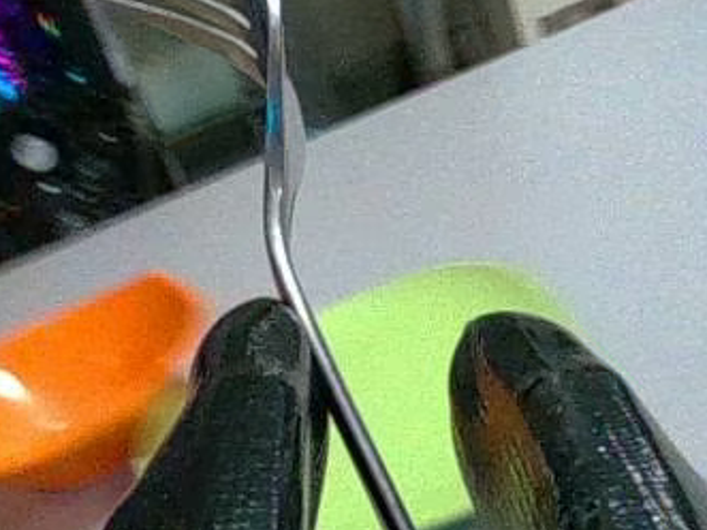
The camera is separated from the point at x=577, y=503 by 6.4cm.
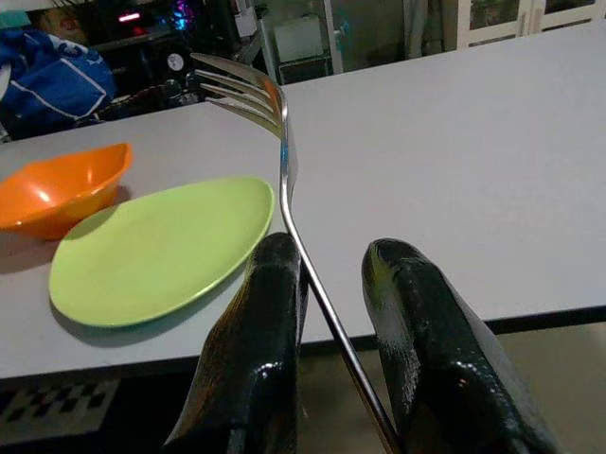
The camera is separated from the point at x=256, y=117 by 14.5cm.
